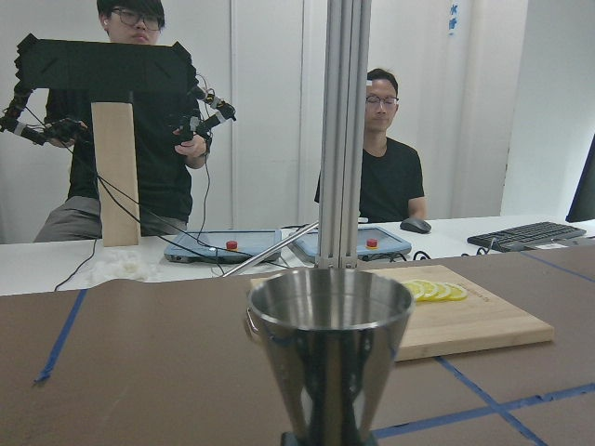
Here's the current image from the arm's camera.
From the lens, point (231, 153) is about 254 cm away.
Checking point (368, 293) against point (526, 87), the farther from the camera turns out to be point (526, 87).
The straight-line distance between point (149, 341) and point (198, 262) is 59 cm.
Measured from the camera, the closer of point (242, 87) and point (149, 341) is point (149, 341).
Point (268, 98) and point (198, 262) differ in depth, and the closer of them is point (198, 262).
